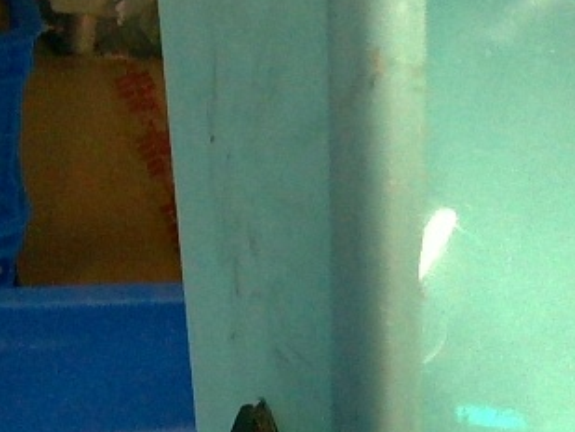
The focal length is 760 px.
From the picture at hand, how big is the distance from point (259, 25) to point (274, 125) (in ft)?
0.04

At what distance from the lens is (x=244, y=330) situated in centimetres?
9.6

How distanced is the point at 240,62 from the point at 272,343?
0.03 metres

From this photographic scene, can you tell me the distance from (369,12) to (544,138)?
123 millimetres

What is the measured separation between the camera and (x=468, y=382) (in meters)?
0.17

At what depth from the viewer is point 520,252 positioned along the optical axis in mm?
170

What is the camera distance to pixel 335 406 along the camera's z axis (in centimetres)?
6.5

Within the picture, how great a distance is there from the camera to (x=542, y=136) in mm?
171

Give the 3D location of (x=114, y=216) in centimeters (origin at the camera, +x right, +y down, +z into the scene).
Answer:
(-18.9, 0.1, 81.4)

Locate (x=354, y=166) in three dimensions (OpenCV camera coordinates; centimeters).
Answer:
(0.5, -0.4, 5.9)

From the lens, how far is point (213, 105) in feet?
0.33

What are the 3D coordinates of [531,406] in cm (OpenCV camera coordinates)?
(5.5, 4.3, 17.4)

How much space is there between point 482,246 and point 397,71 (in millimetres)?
115

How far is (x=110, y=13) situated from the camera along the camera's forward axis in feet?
3.29

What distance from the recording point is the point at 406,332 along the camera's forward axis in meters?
0.06

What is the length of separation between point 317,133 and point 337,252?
0.036 ft

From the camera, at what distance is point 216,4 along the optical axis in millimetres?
98
